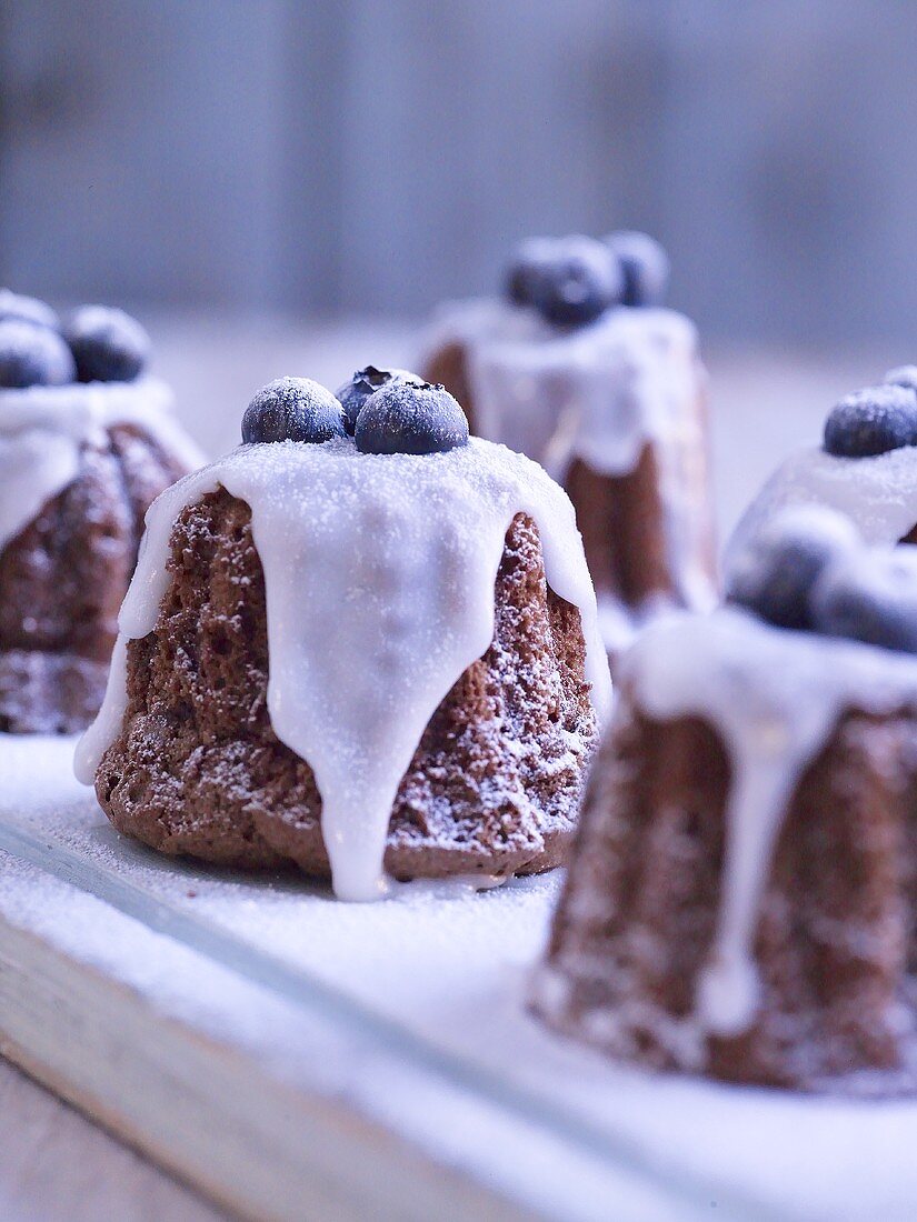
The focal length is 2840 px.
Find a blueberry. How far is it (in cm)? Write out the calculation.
Pixel: (789, 563)
Opposite edges: (748, 609), (834, 512)
Size in pixels = sqrt((834 - 748)**2 + (609 - 512)**2) = 130 px
True size ~ 1.5 cm
Distance from the camera = focal length * true size / size in pixels = 2840 * 1.5 / 130 = 32.8 cm
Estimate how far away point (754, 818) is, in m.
0.31
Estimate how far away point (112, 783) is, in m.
0.40
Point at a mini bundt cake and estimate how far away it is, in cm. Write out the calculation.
Pixel: (356, 649)
Opposite edges: (155, 847), (539, 469)
Size in pixels = sqrt((539 - 155)**2 + (847 - 469)**2) = 539 px
True size ~ 7.3 cm
Distance from the camera = focal length * true size / size in pixels = 2840 * 7.3 / 539 = 38.5 cm
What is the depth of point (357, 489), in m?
0.38
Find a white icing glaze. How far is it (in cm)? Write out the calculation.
Pixel: (367, 608)
Opposite edges: (92, 780), (514, 453)
Size in pixels = sqrt((514 - 92)**2 + (780 - 453)**2) = 534 px
True size ~ 7.1 cm
Distance from the camera = focal length * true size / size in pixels = 2840 * 7.1 / 534 = 37.8 cm
